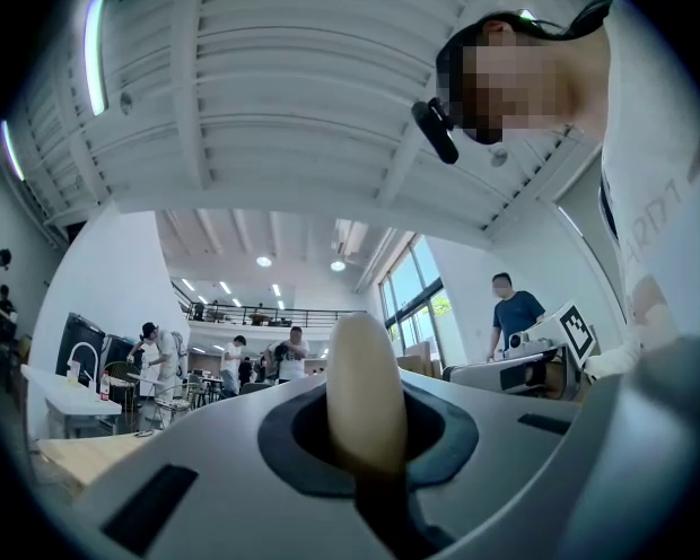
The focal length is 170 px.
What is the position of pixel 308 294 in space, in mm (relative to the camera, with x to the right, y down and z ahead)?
(-1725, 589, 7025)

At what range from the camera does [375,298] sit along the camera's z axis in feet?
22.377

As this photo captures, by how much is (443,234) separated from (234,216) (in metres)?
6.429

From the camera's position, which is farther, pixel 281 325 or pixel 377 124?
pixel 281 325

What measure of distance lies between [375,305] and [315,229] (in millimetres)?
3690

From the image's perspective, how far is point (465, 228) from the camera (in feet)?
6.892

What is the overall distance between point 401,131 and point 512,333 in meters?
2.252

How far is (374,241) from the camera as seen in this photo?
5957 mm

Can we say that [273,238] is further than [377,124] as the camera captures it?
Yes

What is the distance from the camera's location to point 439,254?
11.245ft

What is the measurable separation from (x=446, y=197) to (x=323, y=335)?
6.099m

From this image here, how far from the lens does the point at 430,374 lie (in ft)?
7.509

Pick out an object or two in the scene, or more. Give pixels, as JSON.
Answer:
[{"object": "beige bar", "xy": [364, 390]}]

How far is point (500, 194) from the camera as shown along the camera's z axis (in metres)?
1.679

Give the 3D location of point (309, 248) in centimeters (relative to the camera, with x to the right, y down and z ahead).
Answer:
(-157.0, -121.9, 654.8)

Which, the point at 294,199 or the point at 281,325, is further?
the point at 281,325

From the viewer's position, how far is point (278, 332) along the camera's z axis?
6.023 meters

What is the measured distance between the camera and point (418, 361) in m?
2.315
